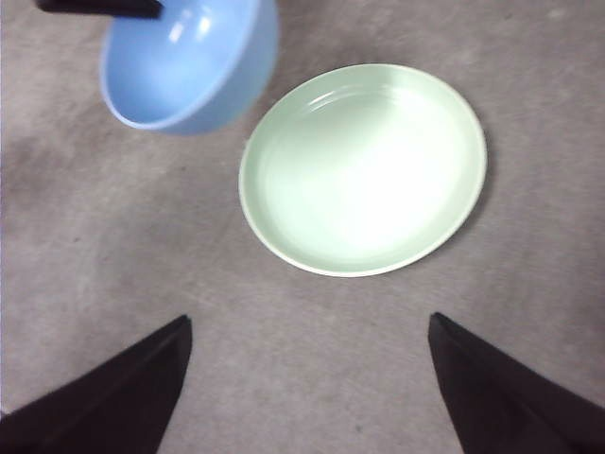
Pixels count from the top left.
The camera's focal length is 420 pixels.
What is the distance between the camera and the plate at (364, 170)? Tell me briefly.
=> About 14.4 inches.
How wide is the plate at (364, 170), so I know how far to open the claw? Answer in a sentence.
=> I'd estimate 8.0 inches.
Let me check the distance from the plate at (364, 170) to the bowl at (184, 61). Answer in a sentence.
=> My estimate is 6.7 inches.
